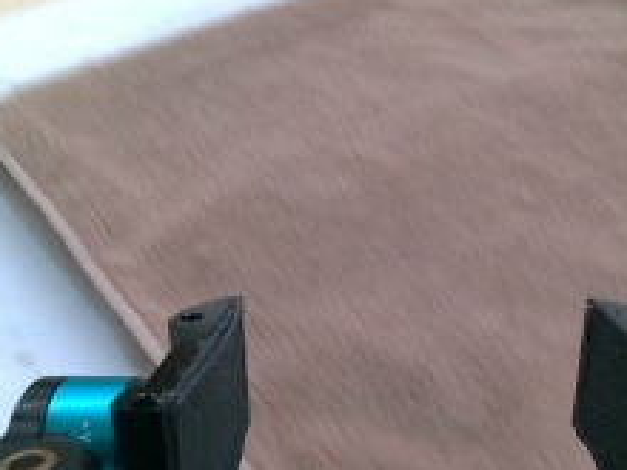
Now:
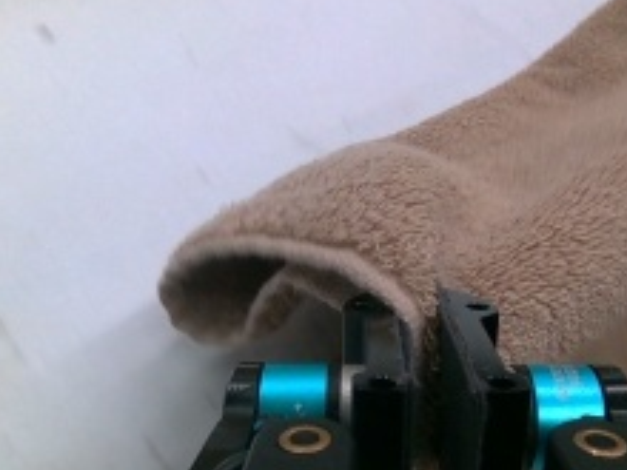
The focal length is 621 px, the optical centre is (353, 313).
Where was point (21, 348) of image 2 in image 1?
hidden
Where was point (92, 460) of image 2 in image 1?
out of view
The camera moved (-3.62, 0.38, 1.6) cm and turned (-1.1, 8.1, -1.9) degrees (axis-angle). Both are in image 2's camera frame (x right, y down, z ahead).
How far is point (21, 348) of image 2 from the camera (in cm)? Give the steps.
Same point in image 1: hidden, so can't triangulate
Depth ≈ 16.3 cm
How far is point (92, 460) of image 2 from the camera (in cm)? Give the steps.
Same point in image 1: out of view, so can't triangulate
Depth ≈ 15.0 cm
